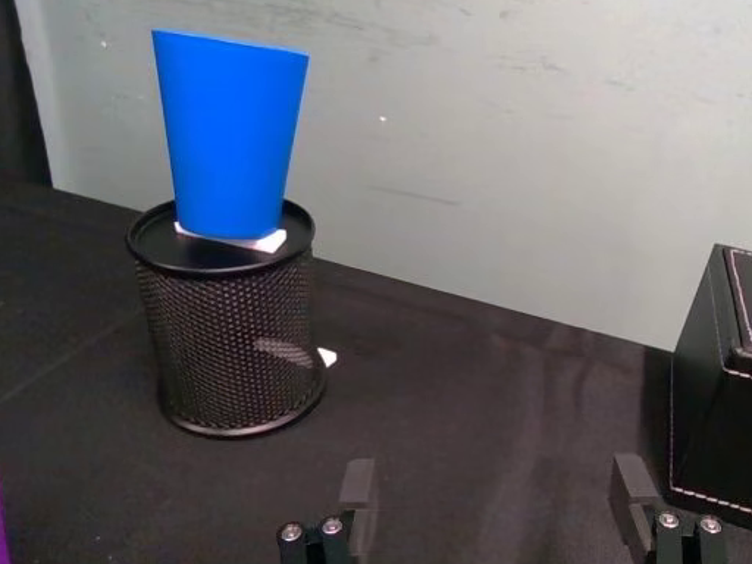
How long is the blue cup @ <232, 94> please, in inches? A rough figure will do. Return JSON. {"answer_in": 3}
